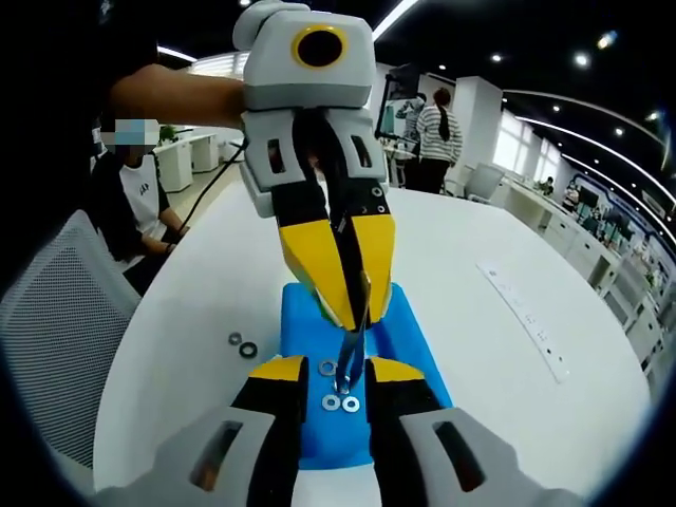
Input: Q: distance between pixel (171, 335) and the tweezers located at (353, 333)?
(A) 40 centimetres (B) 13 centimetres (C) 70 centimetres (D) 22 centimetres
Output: D
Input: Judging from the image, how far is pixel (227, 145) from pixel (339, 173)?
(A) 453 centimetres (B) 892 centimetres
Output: A
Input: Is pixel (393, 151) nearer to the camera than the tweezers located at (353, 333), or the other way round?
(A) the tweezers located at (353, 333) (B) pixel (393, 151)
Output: A
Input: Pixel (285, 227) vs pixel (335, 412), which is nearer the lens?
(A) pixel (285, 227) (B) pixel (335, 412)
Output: A
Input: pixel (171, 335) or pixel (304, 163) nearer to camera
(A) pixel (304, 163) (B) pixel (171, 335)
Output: A
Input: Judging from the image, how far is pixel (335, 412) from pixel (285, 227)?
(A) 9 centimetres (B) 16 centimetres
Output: B
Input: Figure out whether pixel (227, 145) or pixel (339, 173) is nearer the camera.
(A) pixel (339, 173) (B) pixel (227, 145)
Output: A
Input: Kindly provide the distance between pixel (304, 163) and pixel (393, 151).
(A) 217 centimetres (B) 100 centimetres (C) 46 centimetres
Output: A
